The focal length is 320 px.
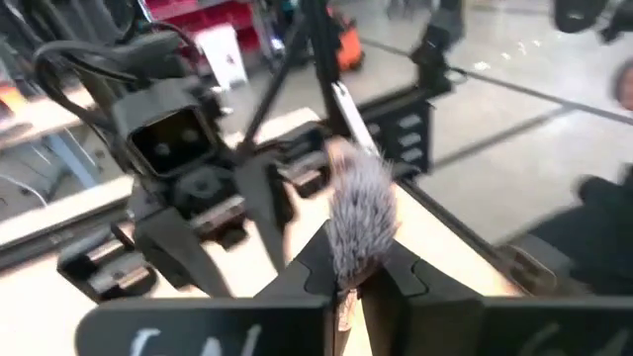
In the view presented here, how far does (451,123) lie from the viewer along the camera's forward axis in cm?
217.4

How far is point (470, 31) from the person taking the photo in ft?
12.058

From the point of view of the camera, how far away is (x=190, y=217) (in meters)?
0.196

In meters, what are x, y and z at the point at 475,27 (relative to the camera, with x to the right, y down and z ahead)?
(1.853, -1.826, 3.769)

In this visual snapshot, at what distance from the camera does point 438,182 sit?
1720mm

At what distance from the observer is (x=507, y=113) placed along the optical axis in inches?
83.74

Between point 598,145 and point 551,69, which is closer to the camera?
point 598,145

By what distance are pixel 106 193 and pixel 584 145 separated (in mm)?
2161

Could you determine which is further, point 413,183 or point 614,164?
point 614,164

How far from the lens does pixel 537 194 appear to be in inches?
59.36

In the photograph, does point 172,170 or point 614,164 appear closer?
point 172,170

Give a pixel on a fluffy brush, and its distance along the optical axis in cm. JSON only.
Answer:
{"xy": [361, 214], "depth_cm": 7.0}

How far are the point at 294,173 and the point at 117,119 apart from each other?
114 millimetres

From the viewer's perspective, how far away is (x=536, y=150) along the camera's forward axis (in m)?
1.763

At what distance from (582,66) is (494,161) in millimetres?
1460

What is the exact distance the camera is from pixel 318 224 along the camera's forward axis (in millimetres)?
463

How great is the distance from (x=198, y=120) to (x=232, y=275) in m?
0.281

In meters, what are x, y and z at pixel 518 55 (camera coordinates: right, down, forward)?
(1.779, -1.116, 2.827)
